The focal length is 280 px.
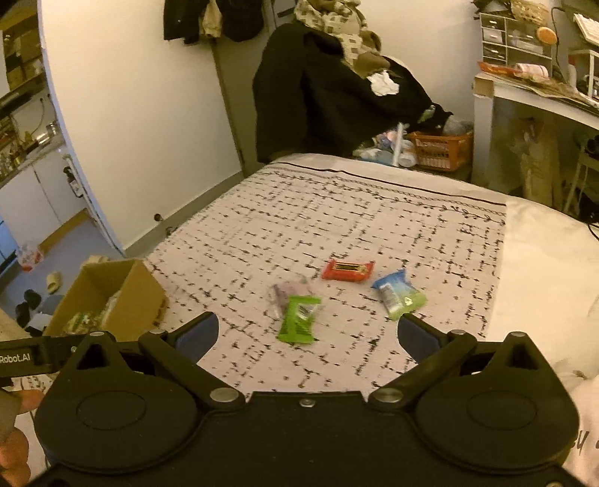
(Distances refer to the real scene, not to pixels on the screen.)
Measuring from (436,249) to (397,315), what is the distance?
5.39 inches

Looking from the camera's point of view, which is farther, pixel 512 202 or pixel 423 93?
pixel 423 93

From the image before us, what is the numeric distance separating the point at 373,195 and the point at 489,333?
33.3cm

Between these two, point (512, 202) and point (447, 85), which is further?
point (447, 85)

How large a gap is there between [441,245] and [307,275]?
0.671 ft

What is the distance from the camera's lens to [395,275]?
1.081 ft

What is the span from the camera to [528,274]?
11.99 inches

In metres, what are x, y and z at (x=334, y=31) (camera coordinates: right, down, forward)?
(0.075, -0.594, 0.601)

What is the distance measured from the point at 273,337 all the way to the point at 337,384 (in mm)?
103

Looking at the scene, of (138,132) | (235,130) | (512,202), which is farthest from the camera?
(235,130)

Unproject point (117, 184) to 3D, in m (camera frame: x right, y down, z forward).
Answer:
(-0.945, -0.312, 1.139)

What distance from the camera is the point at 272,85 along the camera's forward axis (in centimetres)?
63.3

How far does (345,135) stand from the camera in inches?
24.68

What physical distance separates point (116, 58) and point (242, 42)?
657 millimetres

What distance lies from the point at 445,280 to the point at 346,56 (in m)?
0.60

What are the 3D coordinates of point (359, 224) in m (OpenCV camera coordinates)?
(0.087, -0.039, 0.462)

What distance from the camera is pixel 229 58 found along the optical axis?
4.104 feet

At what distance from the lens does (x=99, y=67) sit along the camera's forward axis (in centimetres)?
82.3

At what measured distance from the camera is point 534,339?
0.774 ft

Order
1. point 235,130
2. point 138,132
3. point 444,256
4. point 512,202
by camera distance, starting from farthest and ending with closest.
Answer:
point 235,130
point 138,132
point 512,202
point 444,256

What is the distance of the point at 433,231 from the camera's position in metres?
0.41

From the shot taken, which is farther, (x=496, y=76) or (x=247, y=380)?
(x=496, y=76)

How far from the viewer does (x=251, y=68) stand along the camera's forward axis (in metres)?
1.23
